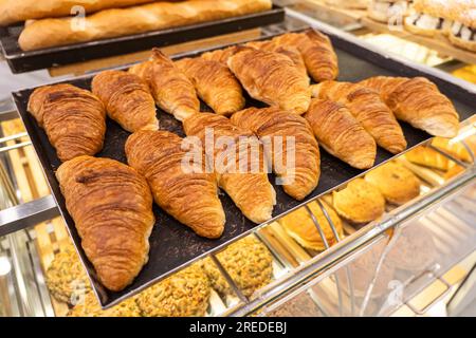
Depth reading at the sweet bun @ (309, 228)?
29.1 inches
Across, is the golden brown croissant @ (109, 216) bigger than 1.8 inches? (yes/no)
Yes
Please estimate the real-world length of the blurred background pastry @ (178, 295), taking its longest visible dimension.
3.7 inches
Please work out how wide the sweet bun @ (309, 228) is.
3.6 inches
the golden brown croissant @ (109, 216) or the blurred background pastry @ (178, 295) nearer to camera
The golden brown croissant
